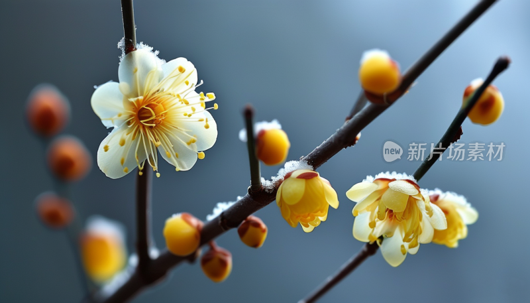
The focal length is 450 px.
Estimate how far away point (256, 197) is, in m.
0.080
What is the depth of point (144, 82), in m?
0.088
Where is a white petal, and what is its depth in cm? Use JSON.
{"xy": [120, 153], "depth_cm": 8.8}
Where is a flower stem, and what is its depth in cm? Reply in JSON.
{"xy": [460, 119], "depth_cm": 7.6}
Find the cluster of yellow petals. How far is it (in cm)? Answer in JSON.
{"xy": [395, 215], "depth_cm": 8.5}
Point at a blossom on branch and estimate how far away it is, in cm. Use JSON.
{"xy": [153, 115], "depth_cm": 9.1}
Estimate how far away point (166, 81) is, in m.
0.090
